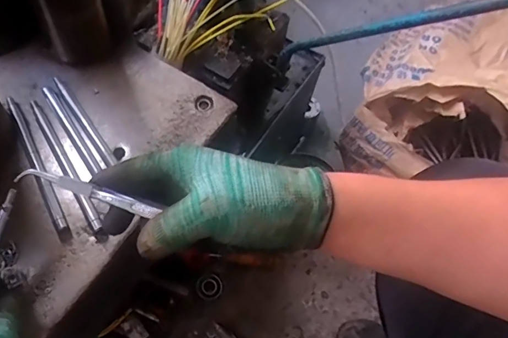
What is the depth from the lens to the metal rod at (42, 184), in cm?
42.0
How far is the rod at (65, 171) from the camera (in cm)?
41.8
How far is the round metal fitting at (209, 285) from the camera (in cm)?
80.2
